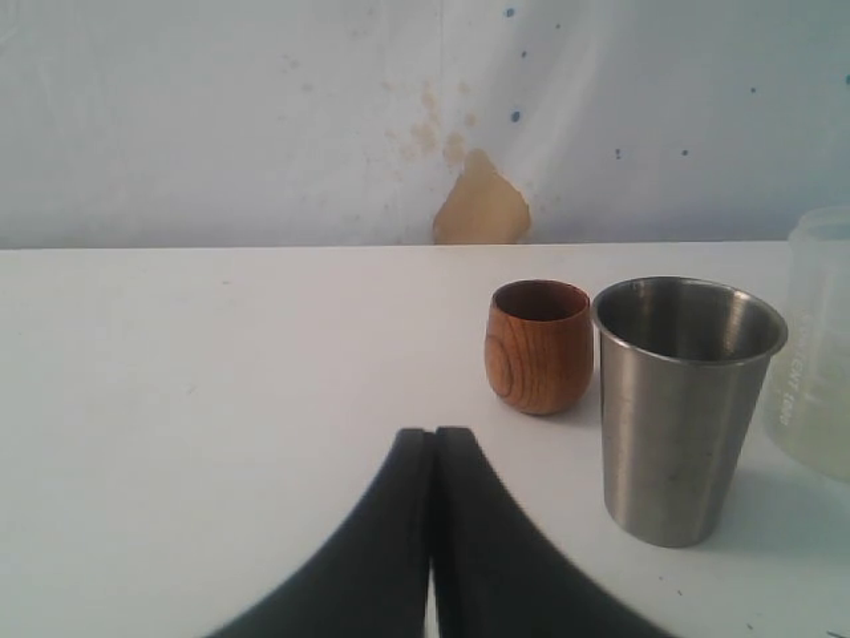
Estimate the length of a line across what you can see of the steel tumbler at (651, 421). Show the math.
Actual size ≈ 13.7 cm
Edges: (614, 520), (705, 280)
Size in the image = sqrt((705 - 614)^2 + (520 - 280)^2) = 257 px
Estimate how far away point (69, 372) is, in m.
0.51
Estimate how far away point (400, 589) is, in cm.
6.8
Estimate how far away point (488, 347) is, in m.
0.44
